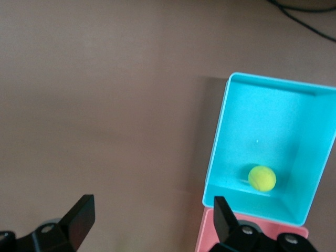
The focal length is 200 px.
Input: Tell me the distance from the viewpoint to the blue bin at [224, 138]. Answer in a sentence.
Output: The z-distance from the camera to the blue bin at [224, 138] is 55.1cm.
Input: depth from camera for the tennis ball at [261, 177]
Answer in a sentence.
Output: The photo places the tennis ball at [261, 177] at a depth of 50.6cm.
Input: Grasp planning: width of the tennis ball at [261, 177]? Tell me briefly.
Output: The true width of the tennis ball at [261, 177] is 6.7cm.
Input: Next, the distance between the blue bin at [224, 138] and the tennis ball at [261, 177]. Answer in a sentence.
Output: A string stretched from the blue bin at [224, 138] to the tennis ball at [261, 177] would measure 13.4cm.
